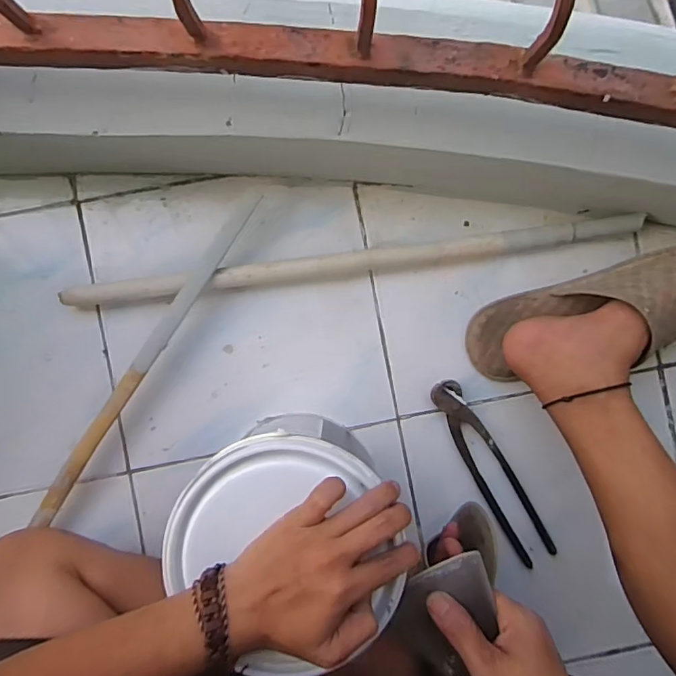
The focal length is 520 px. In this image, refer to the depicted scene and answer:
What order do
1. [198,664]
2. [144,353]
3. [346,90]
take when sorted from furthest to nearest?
[144,353] > [346,90] > [198,664]

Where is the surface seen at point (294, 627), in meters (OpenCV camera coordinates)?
(-0.028, 0.187, 0.335)

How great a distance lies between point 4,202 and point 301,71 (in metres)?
0.367

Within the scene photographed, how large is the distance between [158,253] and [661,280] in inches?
20.23

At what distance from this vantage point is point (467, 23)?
1.573ft

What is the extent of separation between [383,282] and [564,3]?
29.5 cm

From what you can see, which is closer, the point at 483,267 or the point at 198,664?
the point at 198,664

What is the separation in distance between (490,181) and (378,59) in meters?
0.210

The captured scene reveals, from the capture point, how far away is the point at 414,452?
1.926ft

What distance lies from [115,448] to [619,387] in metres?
0.523

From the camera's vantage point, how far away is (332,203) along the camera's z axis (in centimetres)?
57.3

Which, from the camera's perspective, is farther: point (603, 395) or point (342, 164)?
point (342, 164)

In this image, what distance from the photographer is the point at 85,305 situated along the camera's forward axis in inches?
21.98

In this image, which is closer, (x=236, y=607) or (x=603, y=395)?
(x=236, y=607)

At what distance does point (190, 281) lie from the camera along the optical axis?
544 mm

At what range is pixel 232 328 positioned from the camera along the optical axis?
22.47 inches

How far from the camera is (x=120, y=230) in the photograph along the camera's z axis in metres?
0.571

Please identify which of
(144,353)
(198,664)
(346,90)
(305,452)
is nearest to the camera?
(198,664)

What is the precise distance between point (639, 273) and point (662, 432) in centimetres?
19.7

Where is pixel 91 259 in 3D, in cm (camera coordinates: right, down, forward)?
(-26.9, -8.6, 57.3)

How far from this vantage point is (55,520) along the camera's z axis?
551mm

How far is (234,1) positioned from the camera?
47.3 centimetres

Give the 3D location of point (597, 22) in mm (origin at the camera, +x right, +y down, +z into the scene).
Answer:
(239, -290, 480)
